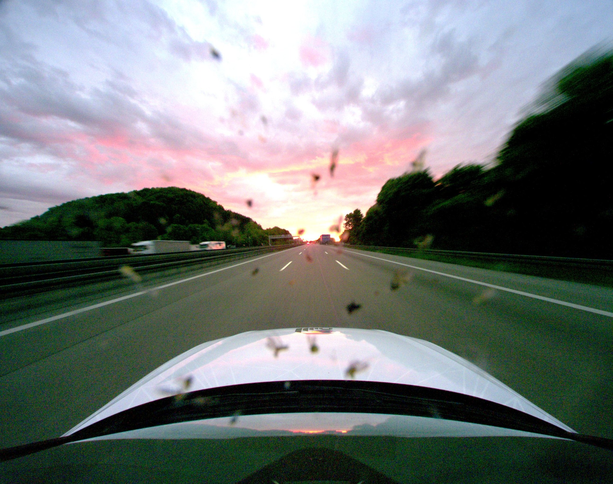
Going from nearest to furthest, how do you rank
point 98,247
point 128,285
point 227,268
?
1. point 128,285
2. point 227,268
3. point 98,247

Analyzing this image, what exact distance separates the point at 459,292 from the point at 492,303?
1.25 metres

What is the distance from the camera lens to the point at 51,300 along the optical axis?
7.22 metres

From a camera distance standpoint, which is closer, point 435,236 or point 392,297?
point 392,297

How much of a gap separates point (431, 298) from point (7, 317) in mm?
10415

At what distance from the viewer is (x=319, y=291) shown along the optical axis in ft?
24.2

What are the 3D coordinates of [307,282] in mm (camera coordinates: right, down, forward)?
(-122, 1650, 9149)

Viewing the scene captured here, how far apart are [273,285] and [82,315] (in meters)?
5.11

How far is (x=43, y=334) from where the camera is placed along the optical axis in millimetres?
4280

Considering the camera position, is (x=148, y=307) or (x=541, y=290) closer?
(x=148, y=307)

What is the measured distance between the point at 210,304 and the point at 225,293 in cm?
150

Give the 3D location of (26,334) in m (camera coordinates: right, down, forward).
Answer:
(-5.37, 1.76, 4.34)

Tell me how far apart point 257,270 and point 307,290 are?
7.19 metres

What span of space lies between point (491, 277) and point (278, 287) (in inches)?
324

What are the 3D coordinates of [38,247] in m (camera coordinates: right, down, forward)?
(-32.72, 0.84, 27.58)

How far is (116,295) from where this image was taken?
7.69 metres

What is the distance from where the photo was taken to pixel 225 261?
72.0 feet

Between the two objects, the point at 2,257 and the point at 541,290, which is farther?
the point at 2,257

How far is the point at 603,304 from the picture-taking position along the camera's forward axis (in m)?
5.13

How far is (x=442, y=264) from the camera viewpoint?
46.5 feet

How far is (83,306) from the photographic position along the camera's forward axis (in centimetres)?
640

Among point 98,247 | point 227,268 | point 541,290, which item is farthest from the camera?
point 98,247

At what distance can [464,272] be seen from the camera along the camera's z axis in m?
10.5
